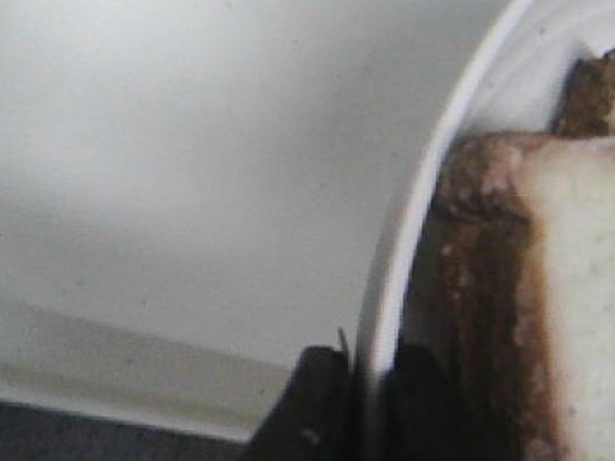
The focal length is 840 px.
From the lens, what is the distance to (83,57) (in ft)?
0.667

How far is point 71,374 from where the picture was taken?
0.188 m

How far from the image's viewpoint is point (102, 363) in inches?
7.70

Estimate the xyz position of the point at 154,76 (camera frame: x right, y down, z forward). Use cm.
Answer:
(-3.8, -3.9, 21.4)

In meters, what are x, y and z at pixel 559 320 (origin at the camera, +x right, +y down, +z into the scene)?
(0.035, 0.012, 0.115)

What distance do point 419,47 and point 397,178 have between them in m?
0.046

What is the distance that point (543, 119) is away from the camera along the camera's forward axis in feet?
0.532

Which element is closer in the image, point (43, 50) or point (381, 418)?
point (381, 418)

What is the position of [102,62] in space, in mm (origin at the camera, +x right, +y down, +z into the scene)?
(-49, -40, 206)

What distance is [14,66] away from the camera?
0.193 m

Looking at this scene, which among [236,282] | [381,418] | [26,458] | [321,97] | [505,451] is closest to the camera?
[505,451]

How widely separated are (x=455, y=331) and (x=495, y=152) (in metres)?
0.031

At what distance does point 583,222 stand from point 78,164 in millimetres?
125

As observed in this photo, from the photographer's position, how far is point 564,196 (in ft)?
0.380

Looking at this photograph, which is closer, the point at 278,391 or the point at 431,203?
the point at 431,203

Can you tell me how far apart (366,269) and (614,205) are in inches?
5.40

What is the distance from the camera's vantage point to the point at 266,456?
89 millimetres

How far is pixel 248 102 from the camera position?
231 mm

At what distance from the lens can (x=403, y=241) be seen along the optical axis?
0.375 feet

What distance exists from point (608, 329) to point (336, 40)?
6.20 inches

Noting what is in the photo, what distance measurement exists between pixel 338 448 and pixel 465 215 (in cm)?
4.4

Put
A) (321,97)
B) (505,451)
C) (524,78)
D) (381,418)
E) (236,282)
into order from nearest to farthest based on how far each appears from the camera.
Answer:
(505,451) < (381,418) < (524,78) < (236,282) < (321,97)
